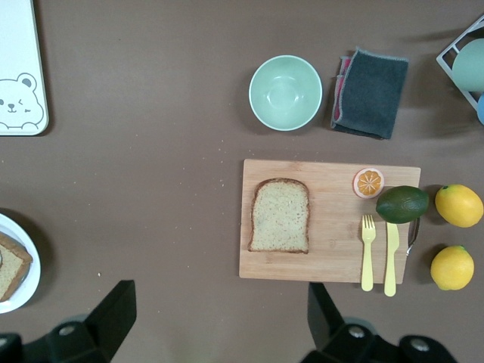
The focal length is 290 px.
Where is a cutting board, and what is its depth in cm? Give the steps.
Position in the image: (333, 259)
Opposite edges: (326, 281), (332, 164)
Size in the image = sqrt((332 - 326)^2 + (281 - 164)^2) = 117 px
Real size ≈ 23.7 cm
Distance from the camera = focal length * real size / size in the image = 290 * 23.7 / 117 = 58.7 cm
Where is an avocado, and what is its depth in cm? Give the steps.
Position in the image: (401, 204)
Opposite edges: (402, 185), (402, 222)
Size in the image = 222 - 185 = 37 px
Real size ≈ 6.4 cm
Distance from the camera = focal length * real size / size in the image = 290 * 6.4 / 37 = 50.2 cm
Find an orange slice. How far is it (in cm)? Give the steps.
Position in the image: (368, 181)
Opposite edges: (353, 183), (383, 183)
Size in the image = 383 - 353 = 30 px
Real size ≈ 5.6 cm
Distance from the camera = focal length * real size / size in the image = 290 * 5.6 / 30 = 54.1 cm
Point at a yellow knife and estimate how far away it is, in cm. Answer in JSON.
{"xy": [392, 230], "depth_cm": 55.4}
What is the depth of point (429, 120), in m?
0.534
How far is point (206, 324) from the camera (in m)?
0.622
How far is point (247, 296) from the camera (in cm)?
60.7
